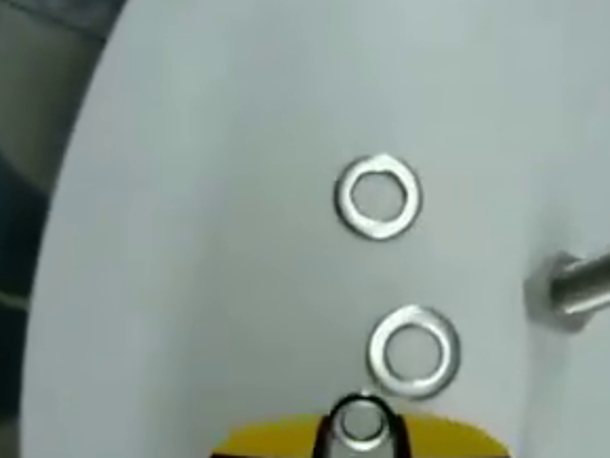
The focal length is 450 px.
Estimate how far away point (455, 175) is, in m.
0.183
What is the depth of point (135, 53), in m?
0.206
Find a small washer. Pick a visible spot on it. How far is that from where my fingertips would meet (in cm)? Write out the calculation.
Where the fingertips would meet: pixel (358, 424), depth ≈ 12.5 cm
Small washer: pixel (411, 316), depth ≈ 16.5 cm
Ahead = object depth - fingertip depth = 16.5 - 12.5 = 4.0 cm
Right of the fingertips ≈ 2.1 cm
Down from the fingertips ≈ -2.6 cm
Distance = √(ahead² + right² + down²) = √(4.0² + 2.1² + (-2.6)²) = 5.2 cm
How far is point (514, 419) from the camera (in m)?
0.153
